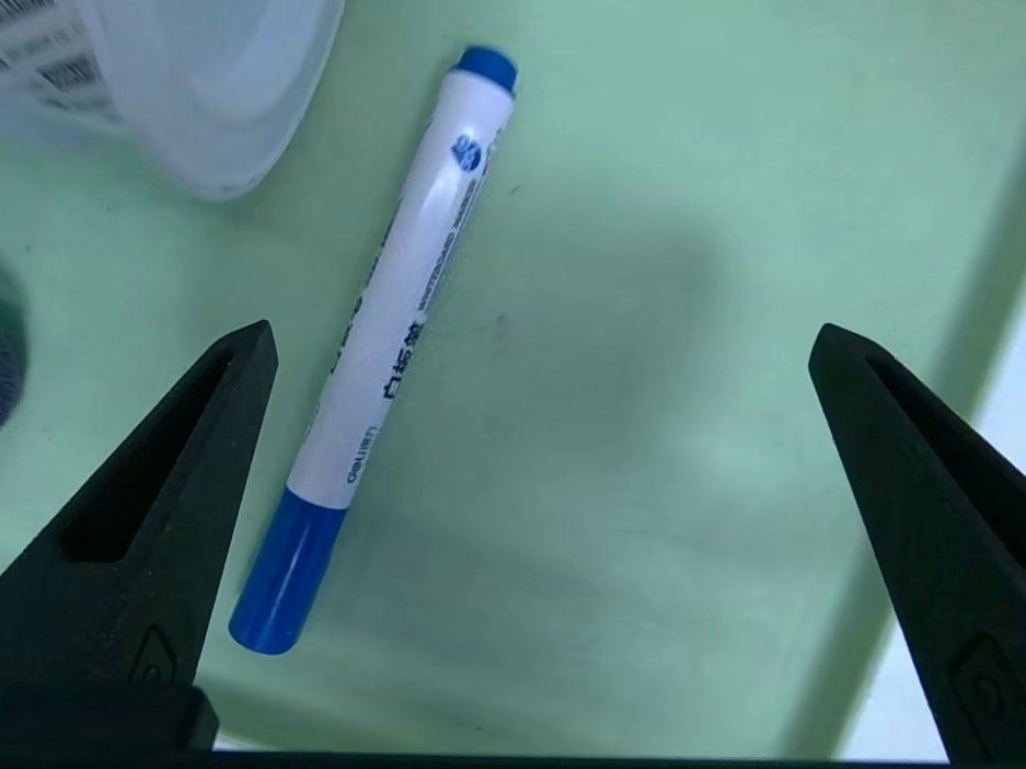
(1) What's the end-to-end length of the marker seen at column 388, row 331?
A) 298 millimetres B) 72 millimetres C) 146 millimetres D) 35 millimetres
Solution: C
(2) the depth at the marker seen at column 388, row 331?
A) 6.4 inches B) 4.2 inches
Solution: A
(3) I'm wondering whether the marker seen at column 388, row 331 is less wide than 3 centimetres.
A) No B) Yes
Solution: B
